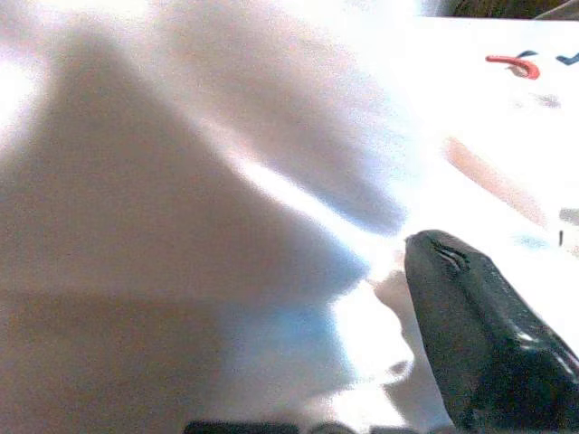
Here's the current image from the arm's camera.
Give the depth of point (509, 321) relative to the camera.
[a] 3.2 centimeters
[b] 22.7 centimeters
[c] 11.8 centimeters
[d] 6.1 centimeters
[d] 6.1 centimeters
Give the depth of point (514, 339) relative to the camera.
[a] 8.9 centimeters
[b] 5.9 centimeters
[b] 5.9 centimeters
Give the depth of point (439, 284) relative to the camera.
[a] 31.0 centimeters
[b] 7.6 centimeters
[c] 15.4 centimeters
[b] 7.6 centimeters
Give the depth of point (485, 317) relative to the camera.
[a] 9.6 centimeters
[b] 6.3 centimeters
[b] 6.3 centimeters
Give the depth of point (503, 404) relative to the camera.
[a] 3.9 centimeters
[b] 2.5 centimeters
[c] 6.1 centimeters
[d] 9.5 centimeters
[c] 6.1 centimeters
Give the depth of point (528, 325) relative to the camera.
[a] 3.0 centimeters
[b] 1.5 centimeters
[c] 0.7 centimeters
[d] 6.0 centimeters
[d] 6.0 centimeters
